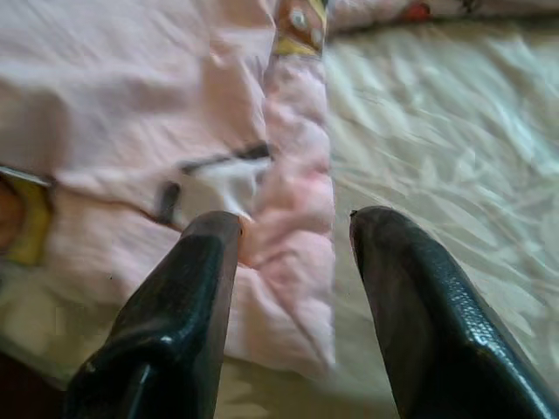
Along the camera's viewing axis, the spot at pixel column 431, row 255 is 0.068 metres out.
The range from the camera to the spot at pixel column 409, row 176 is 0.232 metres.
The real-world distance between the spot at pixel column 17, row 98 and the spot at pixel column 409, row 176 is approximately 0.222 metres.
